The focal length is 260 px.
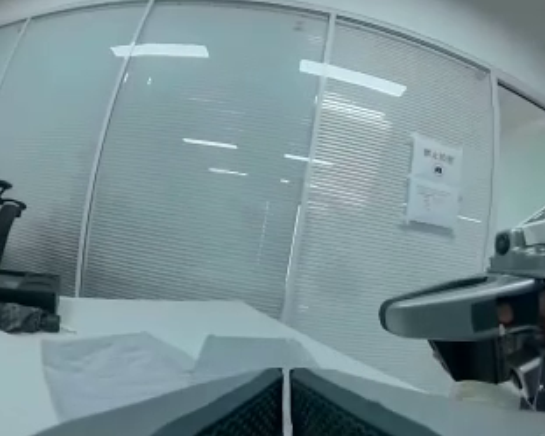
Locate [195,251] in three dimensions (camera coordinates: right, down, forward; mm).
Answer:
(-372, 158, 1241)

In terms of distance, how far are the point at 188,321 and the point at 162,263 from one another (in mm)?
547

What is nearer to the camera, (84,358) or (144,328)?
(84,358)

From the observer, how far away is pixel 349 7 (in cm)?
135.2

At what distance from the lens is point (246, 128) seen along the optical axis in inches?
50.66

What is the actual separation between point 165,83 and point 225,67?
0.33m

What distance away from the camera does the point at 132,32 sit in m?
1.32

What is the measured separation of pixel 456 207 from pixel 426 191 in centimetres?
21.0

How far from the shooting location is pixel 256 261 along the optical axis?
124.3cm

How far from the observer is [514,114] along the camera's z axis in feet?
4.42

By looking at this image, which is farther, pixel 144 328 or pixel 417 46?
pixel 417 46

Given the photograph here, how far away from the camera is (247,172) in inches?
50.06

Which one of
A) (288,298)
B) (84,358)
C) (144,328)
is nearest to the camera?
(84,358)

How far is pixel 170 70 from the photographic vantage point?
130.5 cm

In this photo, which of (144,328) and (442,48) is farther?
(442,48)

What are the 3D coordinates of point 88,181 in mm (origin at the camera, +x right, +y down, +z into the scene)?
(-968, -207, 1246)

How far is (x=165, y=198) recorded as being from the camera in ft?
4.12

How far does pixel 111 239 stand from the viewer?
48.67 inches

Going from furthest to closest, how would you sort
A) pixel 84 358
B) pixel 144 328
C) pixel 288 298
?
pixel 288 298 > pixel 144 328 > pixel 84 358

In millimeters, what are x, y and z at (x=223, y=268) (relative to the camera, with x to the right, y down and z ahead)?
(-236, 242, 1238)

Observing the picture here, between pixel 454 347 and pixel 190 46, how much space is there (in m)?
1.67

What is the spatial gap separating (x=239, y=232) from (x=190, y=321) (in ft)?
1.80

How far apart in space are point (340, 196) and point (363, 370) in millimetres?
844
